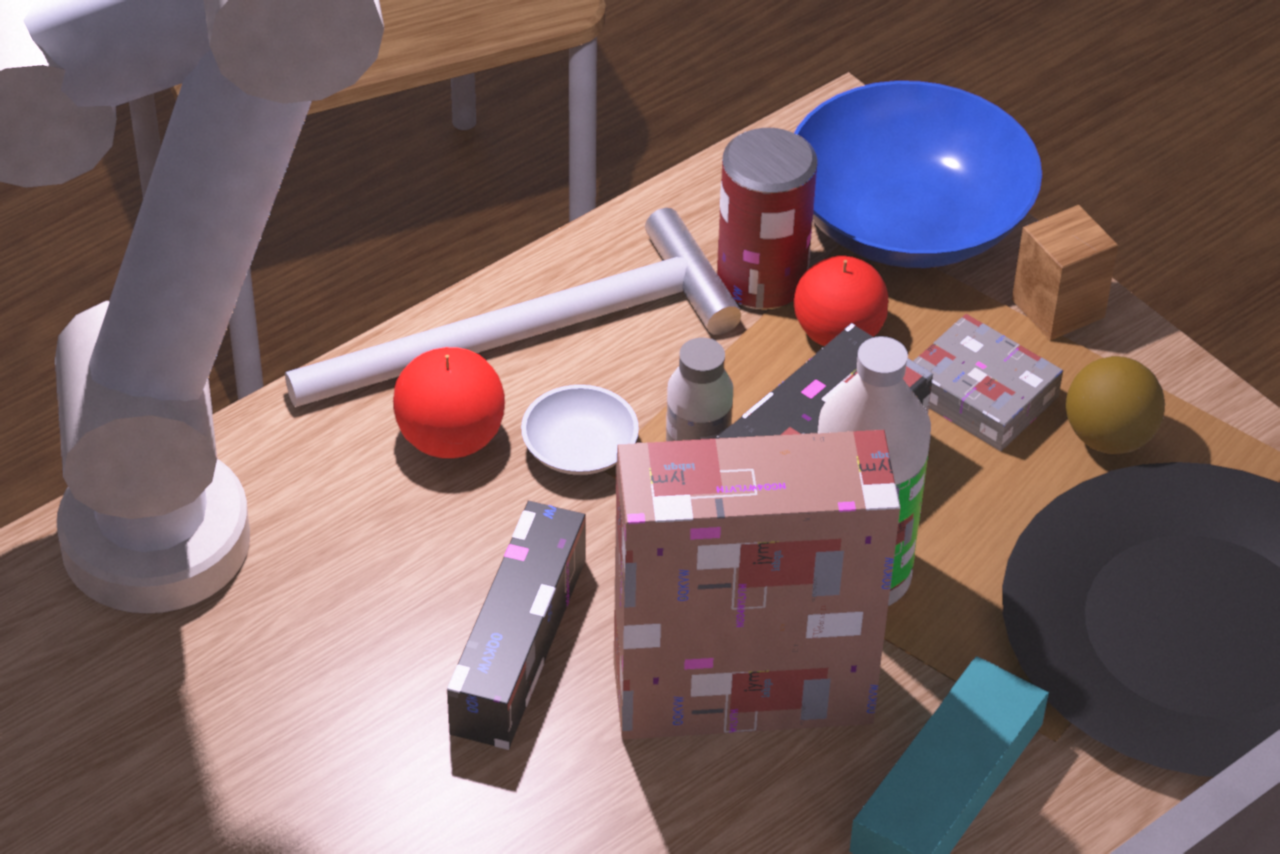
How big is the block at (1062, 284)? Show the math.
Physical size: about 9.4 cm
Endpoints: (1054, 338), (1075, 206)
Size in pixels = sqrt((1075 - 1054)^2 + (338 - 206)^2) = 134 px
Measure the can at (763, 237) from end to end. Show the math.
Physical size: about 13.2 cm
Endpoints: (758, 308), (772, 128)
Size in pixels = sqrt((772 - 758)^2 + (308 - 128)^2) = 181 px
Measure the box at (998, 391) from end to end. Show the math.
Physical size: about 9.0 cm
Endpoints: (927, 348), (1038, 415)
Size in pixels = sqrt((1038 - 927)^2 + (415 - 348)^2) = 130 px
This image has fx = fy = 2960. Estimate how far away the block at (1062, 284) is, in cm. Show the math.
Depth = focal length * physical size / size in pixels = 2960 * 9.4 / 134 = 207.6 cm
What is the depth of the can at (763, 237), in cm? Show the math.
Depth = focal length * physical size / size in pixels = 2960 * 13.2 / 181 = 215.9 cm
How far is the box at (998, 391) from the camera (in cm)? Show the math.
Depth = focal length * physical size / size in pixels = 2960 * 9.0 / 130 = 204.9 cm
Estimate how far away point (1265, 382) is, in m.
3.26
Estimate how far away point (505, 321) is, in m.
2.08
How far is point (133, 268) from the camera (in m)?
1.76
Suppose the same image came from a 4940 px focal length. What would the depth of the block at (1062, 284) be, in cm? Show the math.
Depth = focal length * physical size / size in pixels = 4940 * 9.4 / 134 = 346.5 cm
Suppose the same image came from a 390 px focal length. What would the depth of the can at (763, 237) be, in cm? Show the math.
Depth = focal length * physical size / size in pixels = 390 * 13.2 / 181 = 28.4 cm
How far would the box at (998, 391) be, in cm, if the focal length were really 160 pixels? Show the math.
Depth = focal length * physical size / size in pixels = 160 * 9.0 / 130 = 11.1 cm
